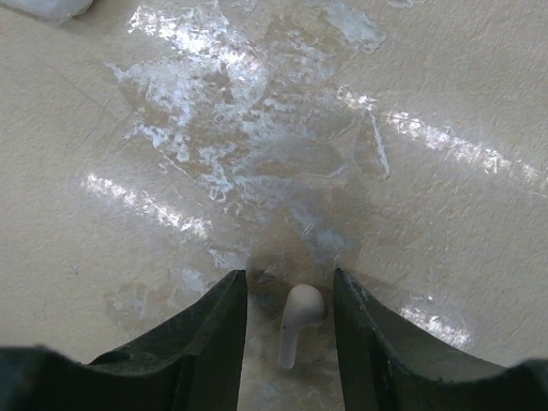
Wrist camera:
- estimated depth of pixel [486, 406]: 3.7 cm
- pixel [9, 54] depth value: 15.8 cm
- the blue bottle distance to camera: no blue bottle in this image
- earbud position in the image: [300, 313]
